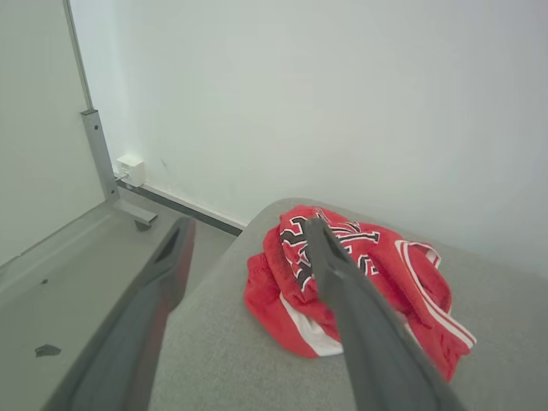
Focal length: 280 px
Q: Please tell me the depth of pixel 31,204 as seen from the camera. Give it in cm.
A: 59
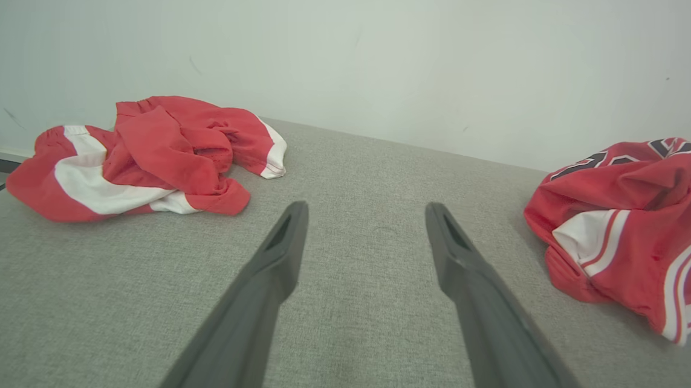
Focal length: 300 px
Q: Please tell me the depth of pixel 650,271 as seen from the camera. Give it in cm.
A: 23
